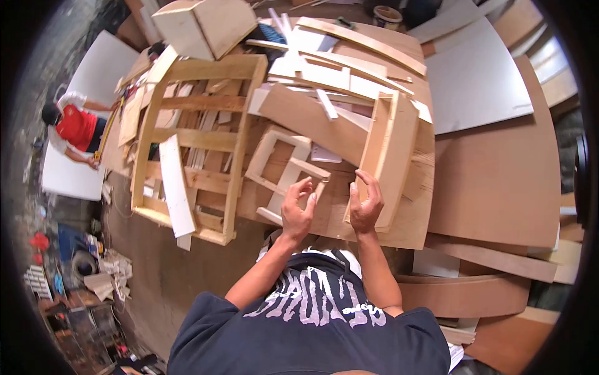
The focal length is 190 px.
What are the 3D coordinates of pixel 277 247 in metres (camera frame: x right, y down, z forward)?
(-0.047, 0.157, 0.431)

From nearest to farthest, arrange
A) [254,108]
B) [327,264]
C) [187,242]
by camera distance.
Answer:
[327,264], [254,108], [187,242]

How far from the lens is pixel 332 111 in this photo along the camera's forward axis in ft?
1.945

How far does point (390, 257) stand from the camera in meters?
1.197

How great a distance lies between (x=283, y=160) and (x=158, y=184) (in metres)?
0.655

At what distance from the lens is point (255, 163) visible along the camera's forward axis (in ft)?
2.175

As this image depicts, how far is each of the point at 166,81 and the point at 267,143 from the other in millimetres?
643

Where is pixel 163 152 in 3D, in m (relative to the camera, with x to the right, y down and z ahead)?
(-0.608, -0.126, 0.710)

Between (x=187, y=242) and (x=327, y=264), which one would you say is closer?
(x=327, y=264)

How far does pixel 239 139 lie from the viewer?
67.7 cm

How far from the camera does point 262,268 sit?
397 millimetres

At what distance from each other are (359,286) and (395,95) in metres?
0.556

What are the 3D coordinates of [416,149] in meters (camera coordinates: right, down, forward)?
(0.486, -0.127, 0.665)

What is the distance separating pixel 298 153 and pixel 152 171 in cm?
74.8

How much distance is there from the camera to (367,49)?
0.786 metres

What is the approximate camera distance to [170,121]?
32.79 inches

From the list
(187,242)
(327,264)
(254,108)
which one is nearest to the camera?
(327,264)

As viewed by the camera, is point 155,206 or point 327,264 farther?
point 155,206

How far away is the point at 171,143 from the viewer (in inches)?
28.42

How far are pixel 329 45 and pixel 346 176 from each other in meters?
0.667

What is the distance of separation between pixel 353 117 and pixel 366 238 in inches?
16.46

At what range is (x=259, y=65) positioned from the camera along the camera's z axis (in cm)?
67.1

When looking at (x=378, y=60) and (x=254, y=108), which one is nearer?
(x=254, y=108)
